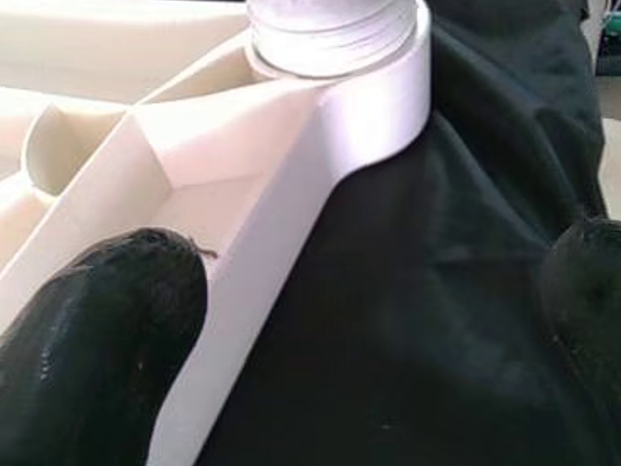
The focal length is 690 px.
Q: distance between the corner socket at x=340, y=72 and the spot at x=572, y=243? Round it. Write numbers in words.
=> Twelve centimetres
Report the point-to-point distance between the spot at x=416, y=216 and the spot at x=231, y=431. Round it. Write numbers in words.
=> Eight centimetres
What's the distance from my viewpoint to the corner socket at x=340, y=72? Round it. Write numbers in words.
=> Twenty centimetres
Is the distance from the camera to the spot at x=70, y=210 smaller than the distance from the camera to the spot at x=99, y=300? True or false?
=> False
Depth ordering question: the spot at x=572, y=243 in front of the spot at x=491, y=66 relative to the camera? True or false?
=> True
